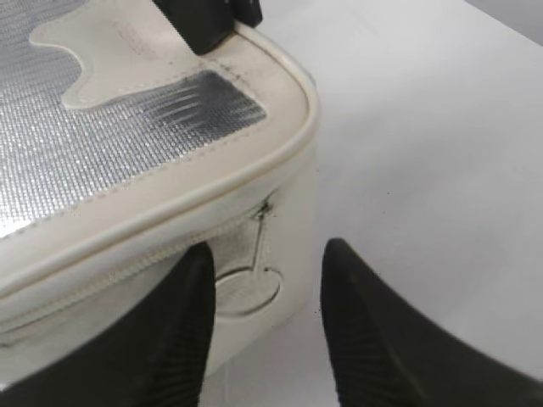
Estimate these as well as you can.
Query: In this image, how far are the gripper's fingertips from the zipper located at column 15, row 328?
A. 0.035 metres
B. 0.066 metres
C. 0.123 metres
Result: B
